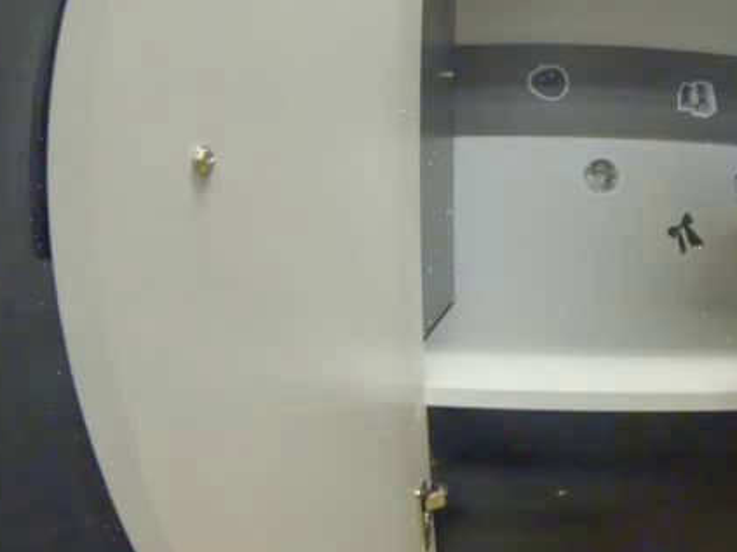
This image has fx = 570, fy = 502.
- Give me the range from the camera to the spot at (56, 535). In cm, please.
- Roughly 85.9 centimetres
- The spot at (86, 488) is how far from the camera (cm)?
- Roughly 83.5 centimetres
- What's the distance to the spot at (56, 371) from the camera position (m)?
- Roughly 0.795 metres
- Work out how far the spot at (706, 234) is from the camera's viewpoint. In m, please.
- Roughly 0.523 metres
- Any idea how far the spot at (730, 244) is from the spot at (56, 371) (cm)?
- Roughly 97.2 centimetres
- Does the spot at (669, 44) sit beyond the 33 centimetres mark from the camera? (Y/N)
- Y
